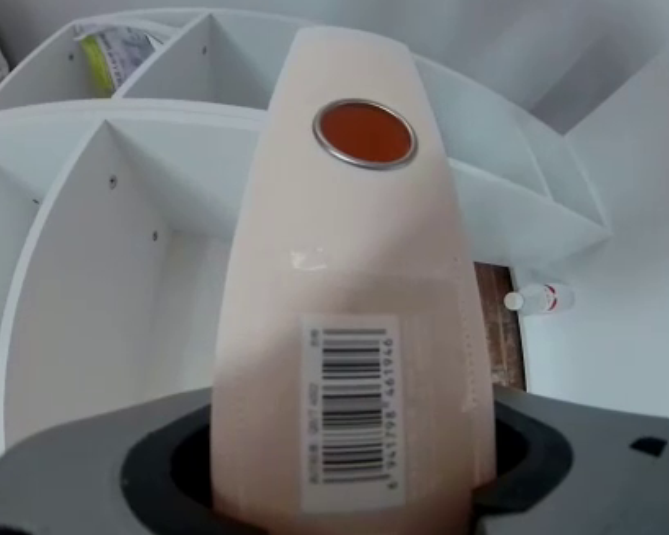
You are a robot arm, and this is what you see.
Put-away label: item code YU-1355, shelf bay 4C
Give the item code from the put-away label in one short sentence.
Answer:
The item code is YU-1355.
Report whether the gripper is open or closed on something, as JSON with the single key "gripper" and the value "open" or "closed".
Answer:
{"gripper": "closed"}
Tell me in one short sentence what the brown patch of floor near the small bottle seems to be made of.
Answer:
It seems to be made of wood.
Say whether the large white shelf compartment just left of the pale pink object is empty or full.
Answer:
Empty
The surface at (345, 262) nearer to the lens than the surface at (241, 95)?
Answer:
Yep.
